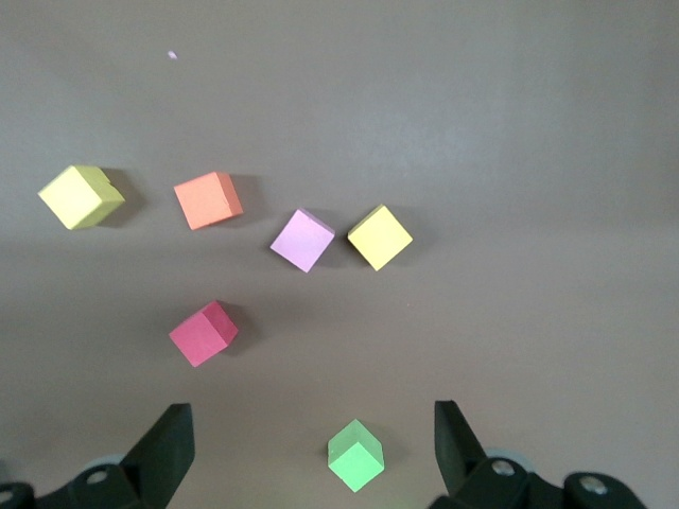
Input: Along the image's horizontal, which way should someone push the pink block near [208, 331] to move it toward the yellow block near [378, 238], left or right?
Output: right
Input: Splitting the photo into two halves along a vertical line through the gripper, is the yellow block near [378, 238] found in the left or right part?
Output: right
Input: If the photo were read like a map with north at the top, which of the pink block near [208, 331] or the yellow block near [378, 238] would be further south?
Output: the pink block
